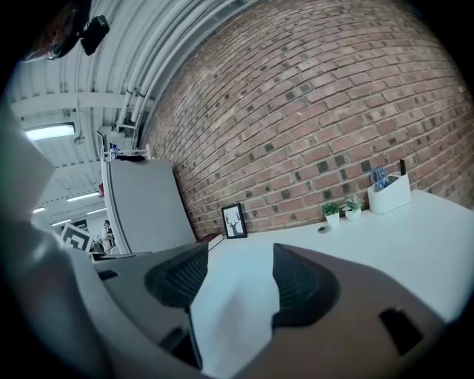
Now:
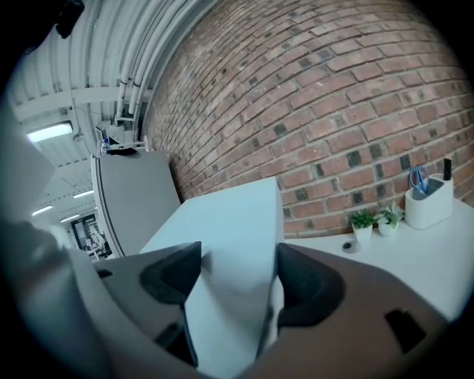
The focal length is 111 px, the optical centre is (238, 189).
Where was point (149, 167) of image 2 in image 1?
[156, 173]
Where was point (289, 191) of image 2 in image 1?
[276, 192]
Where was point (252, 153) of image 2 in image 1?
[249, 164]
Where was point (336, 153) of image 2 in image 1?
[309, 163]
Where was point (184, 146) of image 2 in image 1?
[189, 156]
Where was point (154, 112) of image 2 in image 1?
[157, 123]
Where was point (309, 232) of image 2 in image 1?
[293, 223]
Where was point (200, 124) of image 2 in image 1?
[205, 139]
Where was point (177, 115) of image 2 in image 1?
[182, 128]
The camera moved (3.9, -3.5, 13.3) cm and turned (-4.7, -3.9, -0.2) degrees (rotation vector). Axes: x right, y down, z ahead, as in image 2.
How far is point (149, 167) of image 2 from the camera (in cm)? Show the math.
In image 1: (156, 173)
Lens distortion: too large to triangulate
Depth ≈ 68.8 cm
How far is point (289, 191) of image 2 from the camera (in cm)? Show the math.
In image 1: (276, 192)
Lens distortion: small
With the camera's turn undone = (276, 192) rotated by (4.7, 3.9, 0.2) degrees = (285, 183)
Disparity in y = 183 − 191 = -8 px, too small to triangulate
Depth ≈ 38.6 cm
